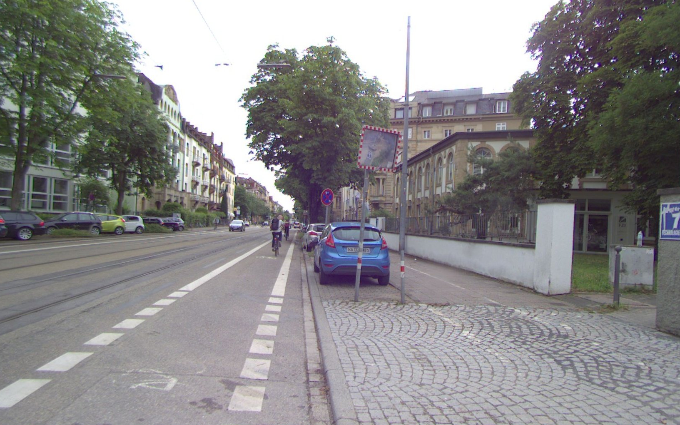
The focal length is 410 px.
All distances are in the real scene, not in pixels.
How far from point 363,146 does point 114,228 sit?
2786cm

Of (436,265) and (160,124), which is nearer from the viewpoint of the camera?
(436,265)

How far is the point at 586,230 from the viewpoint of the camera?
31060 millimetres

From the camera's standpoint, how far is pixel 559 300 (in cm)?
787

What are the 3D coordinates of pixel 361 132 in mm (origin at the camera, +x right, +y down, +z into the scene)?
(369, -1329, 7089)

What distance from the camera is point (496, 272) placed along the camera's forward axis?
10650 mm

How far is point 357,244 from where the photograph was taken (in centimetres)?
764

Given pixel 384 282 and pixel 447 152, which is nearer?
pixel 384 282

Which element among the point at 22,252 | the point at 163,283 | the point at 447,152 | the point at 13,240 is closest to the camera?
the point at 163,283

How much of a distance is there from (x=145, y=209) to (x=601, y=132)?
4993 centimetres

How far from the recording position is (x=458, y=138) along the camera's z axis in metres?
29.8

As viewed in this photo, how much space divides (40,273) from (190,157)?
240 feet

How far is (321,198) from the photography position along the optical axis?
49.7ft

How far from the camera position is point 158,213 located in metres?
51.9

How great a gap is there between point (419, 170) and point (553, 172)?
18.1 m

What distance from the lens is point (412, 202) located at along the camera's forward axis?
133 ft

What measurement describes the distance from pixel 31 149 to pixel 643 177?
3171cm

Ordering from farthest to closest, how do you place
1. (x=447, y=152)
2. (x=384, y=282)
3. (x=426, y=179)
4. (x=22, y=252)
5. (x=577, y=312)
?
1. (x=426, y=179)
2. (x=447, y=152)
3. (x=22, y=252)
4. (x=384, y=282)
5. (x=577, y=312)

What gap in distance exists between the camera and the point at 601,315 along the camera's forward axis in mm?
6752

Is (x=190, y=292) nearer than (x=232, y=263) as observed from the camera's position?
Yes

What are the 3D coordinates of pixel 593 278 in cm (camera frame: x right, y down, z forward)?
(612, 154, 1003)

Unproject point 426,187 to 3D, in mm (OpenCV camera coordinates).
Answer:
(7653, -2132, 36752)

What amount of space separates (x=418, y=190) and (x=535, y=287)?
3072 centimetres
